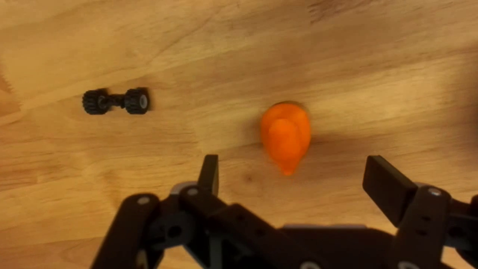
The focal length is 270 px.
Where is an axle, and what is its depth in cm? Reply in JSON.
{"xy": [116, 101], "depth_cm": 22.1}
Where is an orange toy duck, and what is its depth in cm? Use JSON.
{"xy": [285, 134], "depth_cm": 19.6}
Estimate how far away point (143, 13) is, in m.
0.205
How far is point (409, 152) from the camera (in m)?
0.211
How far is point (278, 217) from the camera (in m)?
0.258
